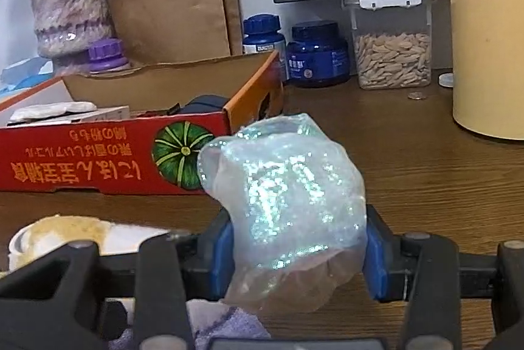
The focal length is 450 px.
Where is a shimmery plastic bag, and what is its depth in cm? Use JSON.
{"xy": [289, 186], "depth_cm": 12.2}
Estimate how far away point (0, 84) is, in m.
0.83
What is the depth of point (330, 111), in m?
0.53
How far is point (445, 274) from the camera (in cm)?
7.9
